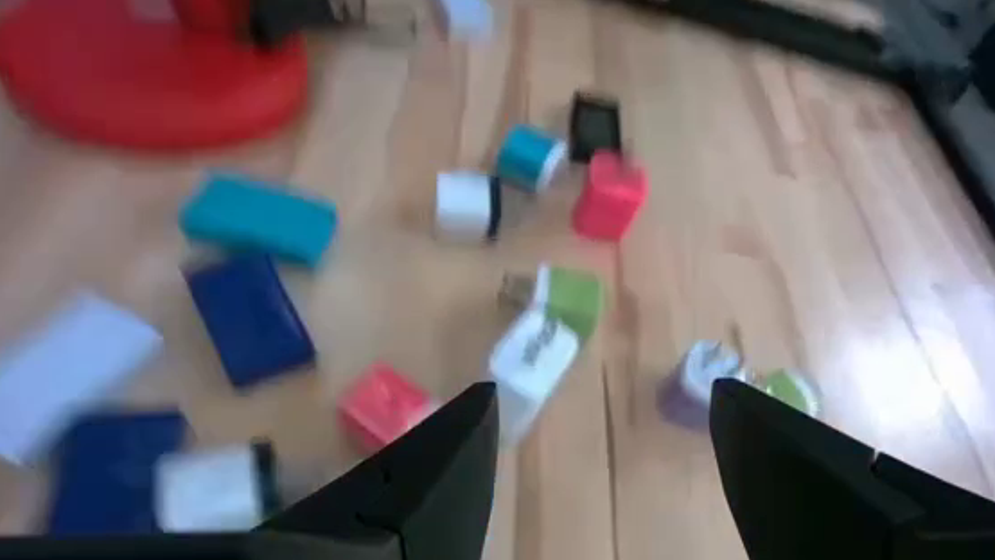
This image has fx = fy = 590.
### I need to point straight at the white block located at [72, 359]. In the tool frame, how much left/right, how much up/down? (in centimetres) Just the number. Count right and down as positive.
(-20, 4)

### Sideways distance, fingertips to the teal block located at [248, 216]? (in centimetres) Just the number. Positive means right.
-16

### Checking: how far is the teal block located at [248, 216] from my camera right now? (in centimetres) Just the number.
28

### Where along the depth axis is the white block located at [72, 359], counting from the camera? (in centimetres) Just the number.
22

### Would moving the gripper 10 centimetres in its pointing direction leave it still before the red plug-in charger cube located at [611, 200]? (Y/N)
Y

